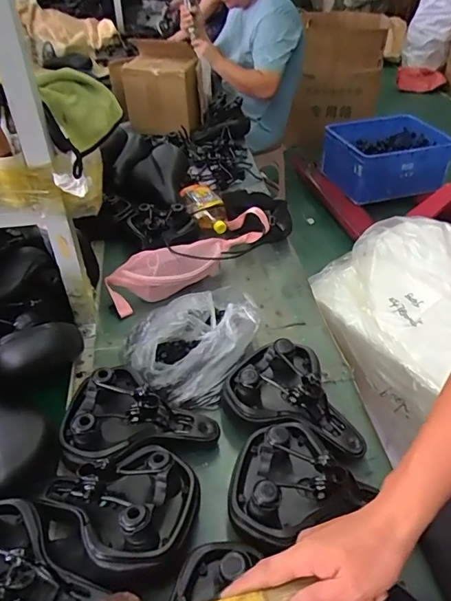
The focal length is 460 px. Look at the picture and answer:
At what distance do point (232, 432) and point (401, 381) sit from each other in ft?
1.65

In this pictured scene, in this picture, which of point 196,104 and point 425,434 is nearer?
point 425,434

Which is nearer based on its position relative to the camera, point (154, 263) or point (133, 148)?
point (154, 263)

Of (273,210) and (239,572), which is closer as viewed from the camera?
(239,572)

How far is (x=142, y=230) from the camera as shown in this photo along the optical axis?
1.15m

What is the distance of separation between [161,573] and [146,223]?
2.489 ft

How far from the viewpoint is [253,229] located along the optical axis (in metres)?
1.16

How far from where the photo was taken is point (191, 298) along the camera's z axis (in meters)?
0.93

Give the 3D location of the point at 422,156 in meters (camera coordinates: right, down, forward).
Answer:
(1.007, -0.736, 2.372)

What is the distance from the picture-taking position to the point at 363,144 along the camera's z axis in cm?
255.7

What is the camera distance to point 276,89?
6.325 feet

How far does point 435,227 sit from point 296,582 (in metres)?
1.23

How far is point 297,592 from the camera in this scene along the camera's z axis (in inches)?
16.18

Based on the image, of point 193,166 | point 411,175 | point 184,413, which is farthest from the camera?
point 411,175

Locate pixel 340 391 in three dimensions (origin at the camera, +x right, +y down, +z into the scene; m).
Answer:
(0.212, 0.168, 0.854)

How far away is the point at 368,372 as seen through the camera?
1149 mm

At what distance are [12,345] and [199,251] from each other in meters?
0.45

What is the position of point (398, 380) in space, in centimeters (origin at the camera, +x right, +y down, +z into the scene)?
(41.3, 19.1, 110.8)

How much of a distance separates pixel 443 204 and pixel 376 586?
183.4 centimetres

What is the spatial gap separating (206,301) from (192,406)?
0.687 feet

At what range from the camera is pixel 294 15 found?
1.91m

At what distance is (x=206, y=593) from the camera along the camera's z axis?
1.858ft

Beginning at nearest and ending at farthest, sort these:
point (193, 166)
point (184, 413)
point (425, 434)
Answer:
point (425, 434)
point (184, 413)
point (193, 166)
